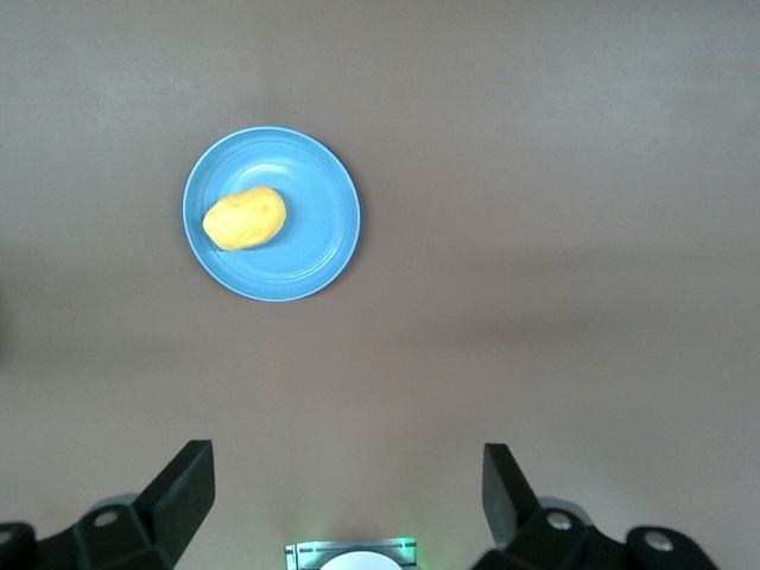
Input: Q: lateral offset of the yellow potato at (246,219) from the end effector's fingertips. Report lengths in inches. Round it. Return JSON. Count right as positive.
Output: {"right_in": -5}
Input: After a 33 inches push forward along its pointing axis, is the end effector still shy of the yellow potato at (246,219)? Return JSON.
Output: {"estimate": false}
Input: I need to line up with the plate at (299,261). How far sideways (inches)? Round it. Return JSON. Count right as positive.
Output: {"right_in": -3}
